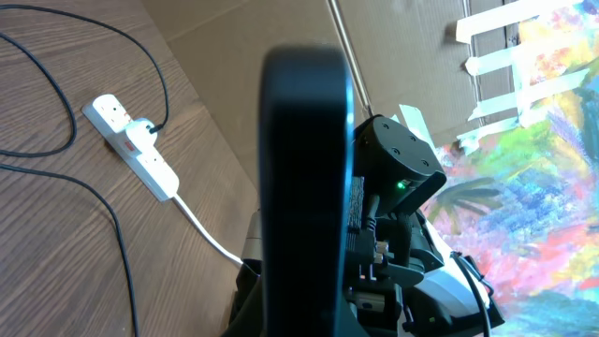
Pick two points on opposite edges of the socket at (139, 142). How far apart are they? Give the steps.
True span ≈ 20.0 cm
Opposite edges: (99, 97), (177, 186)
Apparent span = sqrt((177 - 99)^2 + (186 - 97)^2) = 118 px
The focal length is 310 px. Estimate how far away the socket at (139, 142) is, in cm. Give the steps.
Depth = focal length * true span / apparent span = 310 * 20.0 / 118 = 52.5 cm
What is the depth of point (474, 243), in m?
1.154
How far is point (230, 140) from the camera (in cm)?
95.2
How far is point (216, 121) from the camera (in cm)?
91.9
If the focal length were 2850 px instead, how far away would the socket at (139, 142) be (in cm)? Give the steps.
Depth = focal length * true span / apparent span = 2850 * 20.0 / 118 = 483.1 cm
